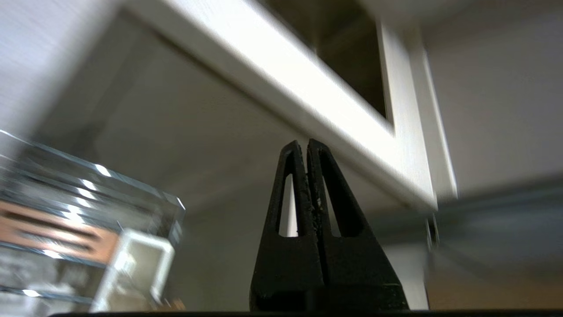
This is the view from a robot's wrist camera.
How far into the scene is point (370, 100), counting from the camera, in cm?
70.1

